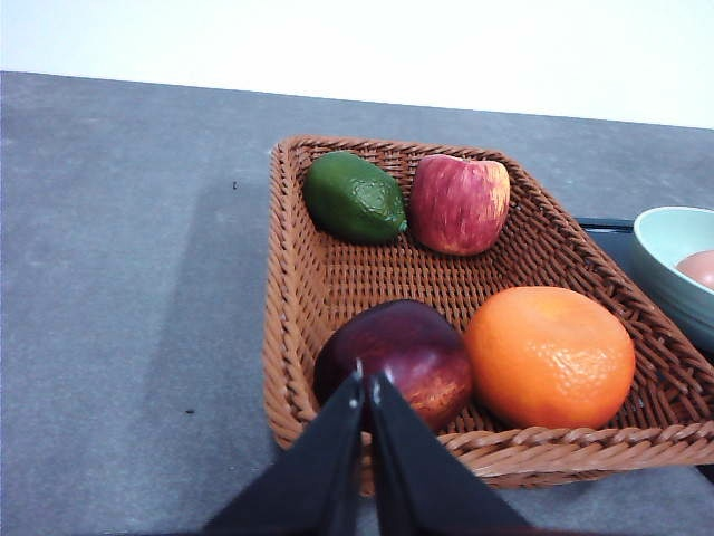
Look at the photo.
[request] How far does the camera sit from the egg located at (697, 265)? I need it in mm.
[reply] 379 millimeters or so.
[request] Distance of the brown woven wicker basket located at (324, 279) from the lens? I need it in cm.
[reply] That's 33.2 centimeters.
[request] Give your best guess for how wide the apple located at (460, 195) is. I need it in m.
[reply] 0.067 meters, roughly.
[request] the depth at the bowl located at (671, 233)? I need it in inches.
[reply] 15.1 inches.
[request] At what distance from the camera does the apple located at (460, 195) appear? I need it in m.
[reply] Looks like 0.335 meters.
